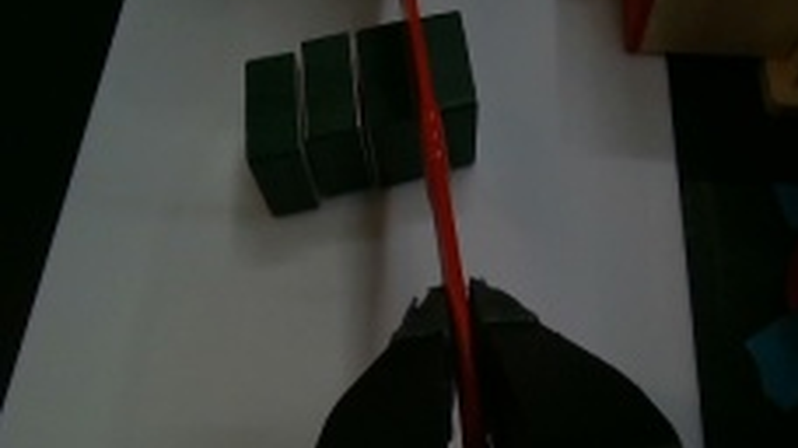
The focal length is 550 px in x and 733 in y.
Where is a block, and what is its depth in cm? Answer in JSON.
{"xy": [274, 127], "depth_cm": 21.3}
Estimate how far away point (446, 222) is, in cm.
13.9
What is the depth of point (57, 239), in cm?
23.9
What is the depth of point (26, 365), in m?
0.221
